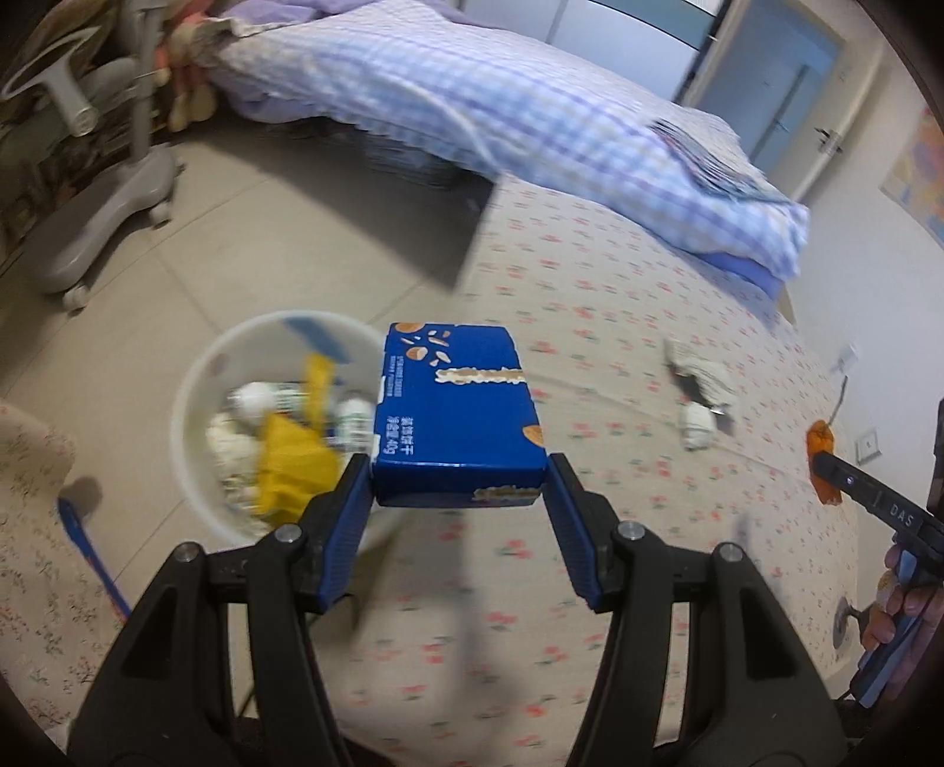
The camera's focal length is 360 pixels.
grip width for the blue snack box = 6 cm
the blue snack box depth (from camera) = 13 cm
distance between the blue snack box seen at (457,406) and the white trash bin seen at (195,413) = 21 cm
the white trash bin depth = 21 cm
